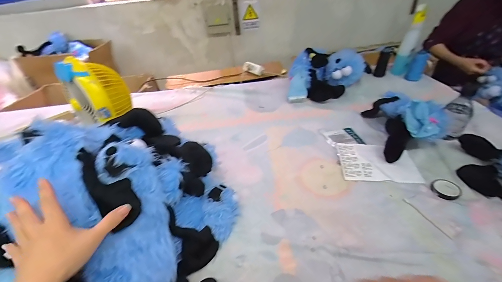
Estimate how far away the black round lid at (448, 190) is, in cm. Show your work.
Opposite edges: (430, 184), (461, 194)
Real size ≈ 7.0 cm
Size in pixels = √((461 − 430)² + (194 − 184)²) = 33 px
Focal length ≈ 220 px
Depth = focal length × real size ÷ size in pixels = 220 × 7.0 ÷ 33 = 46.7 cm
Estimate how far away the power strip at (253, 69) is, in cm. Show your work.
Opposite edges: (243, 65), (263, 71)
Real size ≈ 12.2 cm
Size in pixels = √((263 − 243)² + (71 − 65)²) = 21 px
Depth = focal length × real size ÷ size in pixels = 220 × 12.2 ÷ 21 = 127.8 cm
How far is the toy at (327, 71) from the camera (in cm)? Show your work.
Opposite edges: (288, 73), (364, 72)
Real size ≈ 28.7 cm
Size in pixels = √((364 − 288)² + (73 − 72)²) = 76 px
Depth = focal length × real size ÷ size in pixels = 220 × 28.7 ÷ 76 = 83.1 cm
